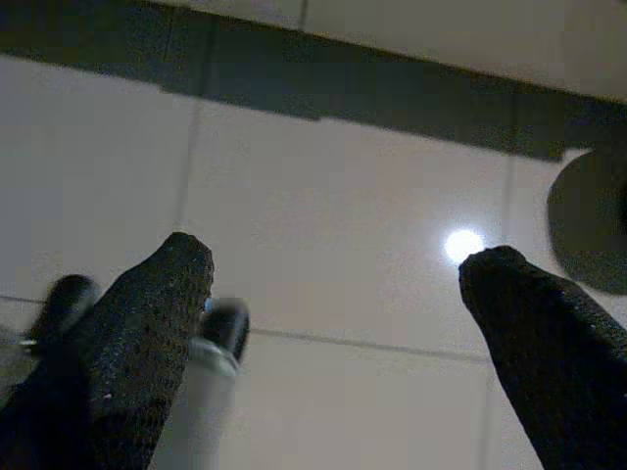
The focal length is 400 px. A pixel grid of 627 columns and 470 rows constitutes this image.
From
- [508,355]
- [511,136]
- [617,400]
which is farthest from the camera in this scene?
[511,136]

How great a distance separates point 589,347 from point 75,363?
0.261 feet

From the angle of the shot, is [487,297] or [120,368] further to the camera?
[487,297]

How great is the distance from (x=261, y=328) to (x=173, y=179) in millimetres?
276

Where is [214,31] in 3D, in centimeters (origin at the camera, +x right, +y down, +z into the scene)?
(-16.5, -33.3, 65.8)

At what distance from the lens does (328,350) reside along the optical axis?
638 millimetres

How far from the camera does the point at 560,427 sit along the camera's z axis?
68mm

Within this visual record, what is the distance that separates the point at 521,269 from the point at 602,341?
0.022 m

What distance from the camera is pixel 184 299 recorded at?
0.271 feet

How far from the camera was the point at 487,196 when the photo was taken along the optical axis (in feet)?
2.356

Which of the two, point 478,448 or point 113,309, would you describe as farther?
point 478,448

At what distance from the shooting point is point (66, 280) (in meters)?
0.577

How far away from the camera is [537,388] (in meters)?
0.073

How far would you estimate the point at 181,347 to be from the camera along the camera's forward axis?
83 millimetres

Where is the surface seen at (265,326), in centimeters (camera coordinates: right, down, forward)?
(-7.3, 15.5, 62.5)

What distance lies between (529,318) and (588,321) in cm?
1.2

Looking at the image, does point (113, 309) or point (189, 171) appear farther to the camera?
point (189, 171)

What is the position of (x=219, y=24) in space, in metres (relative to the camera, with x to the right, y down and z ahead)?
(-0.156, -0.346, 0.661)

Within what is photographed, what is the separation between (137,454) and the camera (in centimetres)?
6.6

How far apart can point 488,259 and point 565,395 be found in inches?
1.31

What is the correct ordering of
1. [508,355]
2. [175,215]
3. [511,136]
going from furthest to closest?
1. [511,136]
2. [175,215]
3. [508,355]

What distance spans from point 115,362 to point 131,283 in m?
0.019

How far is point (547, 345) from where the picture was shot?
0.070m
